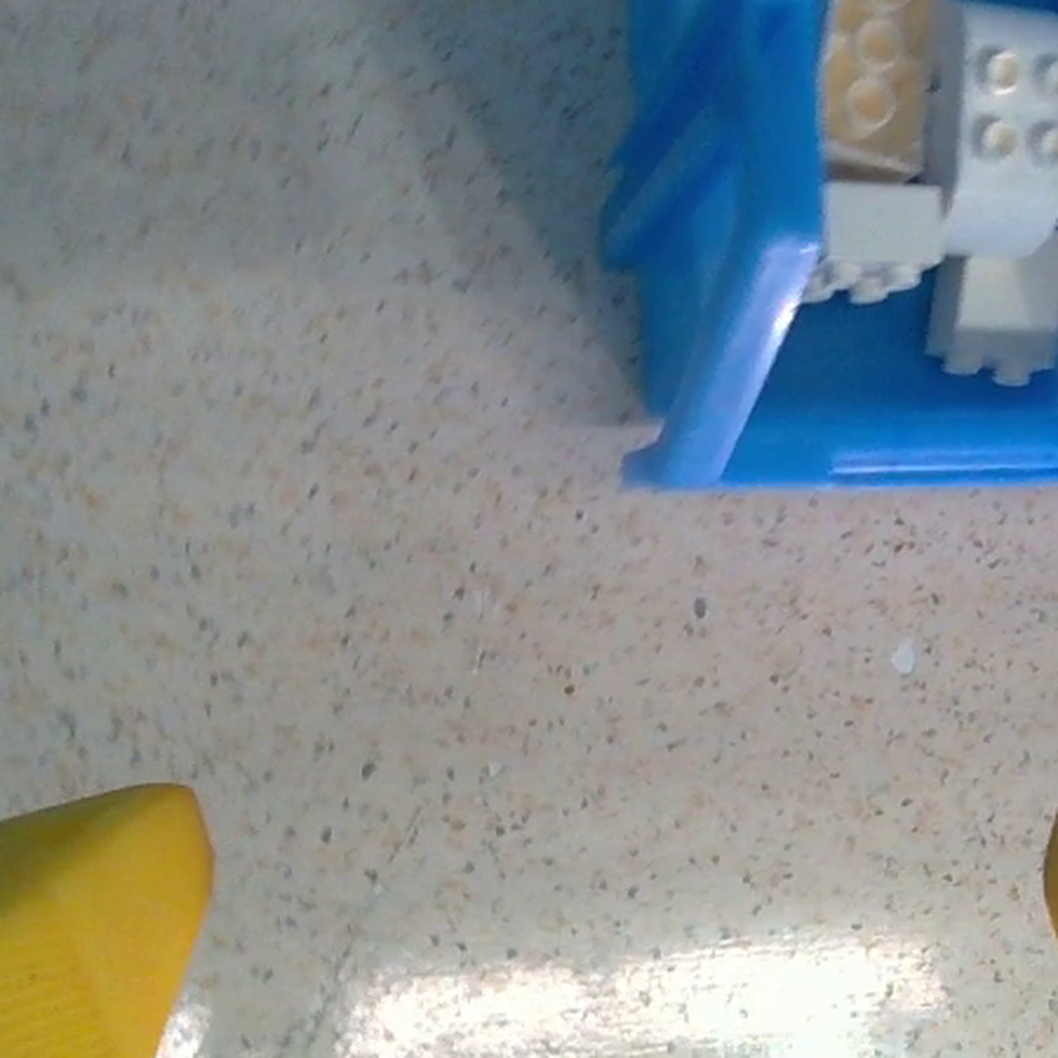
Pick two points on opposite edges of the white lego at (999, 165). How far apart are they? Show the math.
True span ~ 5.9 cm
Edges: (994, 255), (1009, 8)
Span in pixels = sqrt((1009 - 994)**2 + (255 - 8)**2) = 247 px
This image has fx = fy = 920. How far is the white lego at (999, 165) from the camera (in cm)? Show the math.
Depth = focal length * true span / span in pixels = 920 * 5.9 / 247 = 22.0 cm
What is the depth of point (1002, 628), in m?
0.269
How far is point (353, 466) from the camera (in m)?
0.228
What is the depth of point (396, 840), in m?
0.229
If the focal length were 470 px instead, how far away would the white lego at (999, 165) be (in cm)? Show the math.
Depth = focal length * true span / span in pixels = 470 * 5.9 / 247 = 11.2 cm
